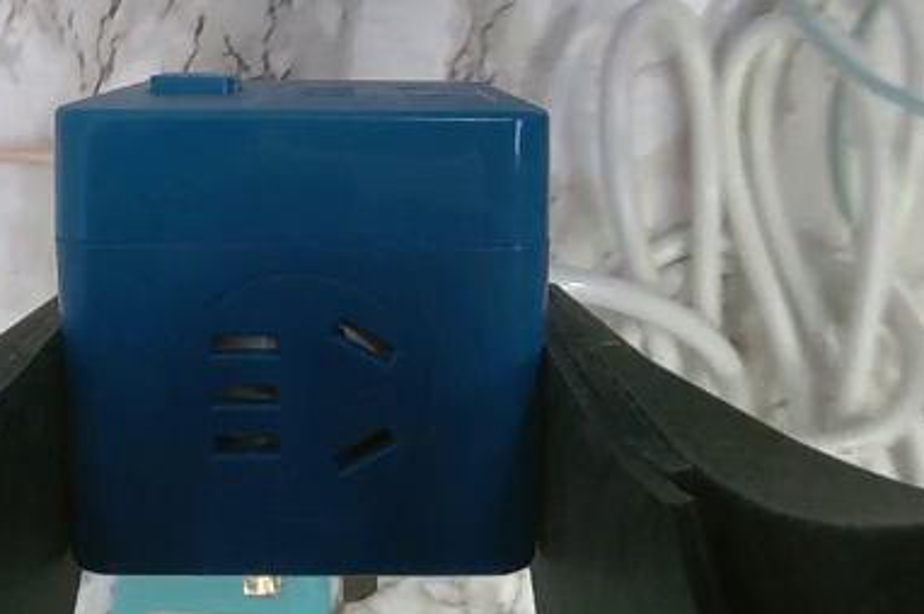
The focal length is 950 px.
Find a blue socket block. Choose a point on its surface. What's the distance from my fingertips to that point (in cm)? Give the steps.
Where the fingertips would meet: at (323, 305), depth ≈ 14.9 cm
Blue socket block: at (301, 264), depth ≈ 10.9 cm
Forward = object depth − fingertip depth = 10.9 − 14.9 = -4.0 cm
Right of the fingertips ≈ -0.1 cm
Down from the fingertips ≈ -1.0 cm
Total distance = √(forward² + right² + down²) = √((-4.0)² + (-0.1)² + (-1.0)²) = 4.1 cm
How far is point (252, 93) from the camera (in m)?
0.13
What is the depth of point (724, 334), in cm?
24.3
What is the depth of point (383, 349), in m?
0.11
